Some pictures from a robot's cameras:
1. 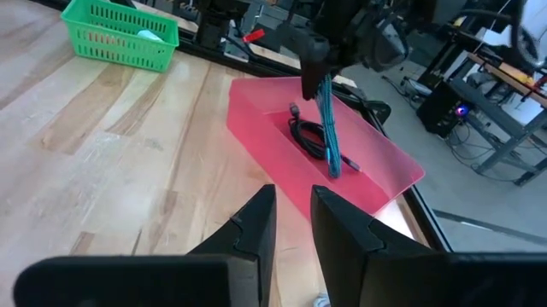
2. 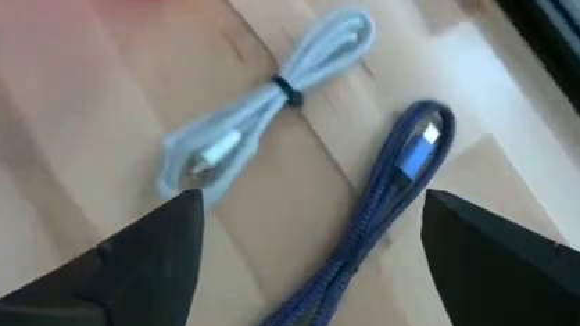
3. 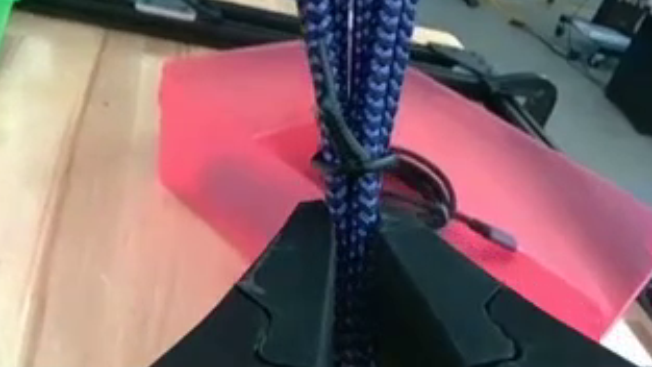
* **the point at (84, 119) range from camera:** 41.9 cm.
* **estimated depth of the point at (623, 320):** 41.8 cm.
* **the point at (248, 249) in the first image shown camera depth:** 6.0 cm.
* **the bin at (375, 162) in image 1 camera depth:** 44.1 cm.
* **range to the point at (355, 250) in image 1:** 6.4 cm.
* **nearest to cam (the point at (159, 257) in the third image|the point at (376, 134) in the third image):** The point at (376, 134) in the third image.
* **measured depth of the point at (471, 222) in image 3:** 42.8 cm.
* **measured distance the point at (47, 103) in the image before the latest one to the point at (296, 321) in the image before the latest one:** 12.7 cm.
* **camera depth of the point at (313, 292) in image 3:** 7.5 cm.
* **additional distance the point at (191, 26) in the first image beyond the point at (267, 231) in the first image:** 58.5 cm.
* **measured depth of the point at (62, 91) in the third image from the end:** 34.4 cm.
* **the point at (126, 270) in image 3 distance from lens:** 32.4 cm.
